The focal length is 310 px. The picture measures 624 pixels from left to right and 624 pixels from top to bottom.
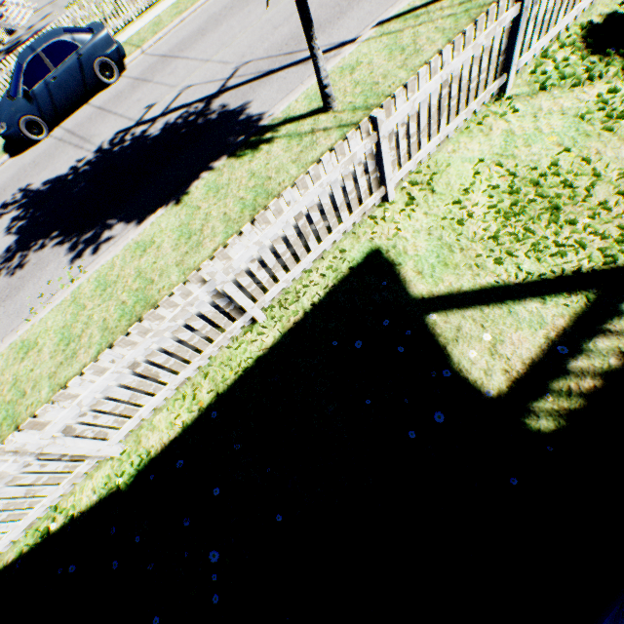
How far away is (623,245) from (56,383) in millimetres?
7641

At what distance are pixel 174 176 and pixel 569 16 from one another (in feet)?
23.9

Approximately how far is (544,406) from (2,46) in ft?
115

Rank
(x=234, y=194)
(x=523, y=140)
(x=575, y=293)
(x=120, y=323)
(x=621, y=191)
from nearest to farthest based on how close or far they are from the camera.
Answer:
(x=575, y=293), (x=621, y=191), (x=523, y=140), (x=120, y=323), (x=234, y=194)

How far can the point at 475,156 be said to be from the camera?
14.4 feet

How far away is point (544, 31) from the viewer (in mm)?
4539

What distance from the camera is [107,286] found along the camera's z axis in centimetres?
558

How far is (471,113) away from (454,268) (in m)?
2.63

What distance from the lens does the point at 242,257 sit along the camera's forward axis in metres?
3.45

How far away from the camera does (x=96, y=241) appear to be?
6582 millimetres

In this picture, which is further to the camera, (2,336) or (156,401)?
(2,336)

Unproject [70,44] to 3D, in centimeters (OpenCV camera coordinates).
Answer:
(-744, -826, 962)

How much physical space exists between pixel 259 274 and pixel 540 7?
5.18 metres

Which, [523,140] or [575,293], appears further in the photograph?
[523,140]

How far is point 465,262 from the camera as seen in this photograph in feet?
12.2

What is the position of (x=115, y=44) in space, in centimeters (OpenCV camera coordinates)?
(-640, -872, 1016)

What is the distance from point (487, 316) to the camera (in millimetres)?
3379

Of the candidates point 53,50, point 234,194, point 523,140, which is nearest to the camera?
point 523,140

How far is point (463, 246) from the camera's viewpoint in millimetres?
3836

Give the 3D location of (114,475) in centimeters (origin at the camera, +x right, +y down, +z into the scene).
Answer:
(-251, 207, 396)

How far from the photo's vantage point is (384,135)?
3.63 meters

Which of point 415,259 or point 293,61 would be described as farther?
point 293,61

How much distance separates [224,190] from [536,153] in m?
4.84
